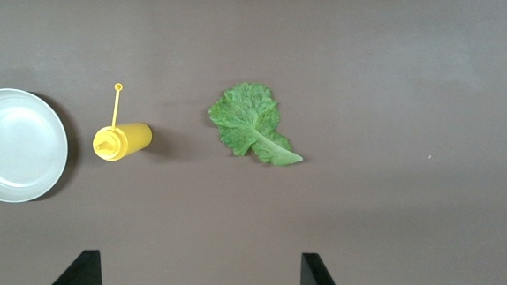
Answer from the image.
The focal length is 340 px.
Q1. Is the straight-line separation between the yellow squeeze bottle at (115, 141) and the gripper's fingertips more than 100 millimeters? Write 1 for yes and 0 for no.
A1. 1

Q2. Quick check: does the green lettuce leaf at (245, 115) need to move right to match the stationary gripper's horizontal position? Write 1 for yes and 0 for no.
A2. 0

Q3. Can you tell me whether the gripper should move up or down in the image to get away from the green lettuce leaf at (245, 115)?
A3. down

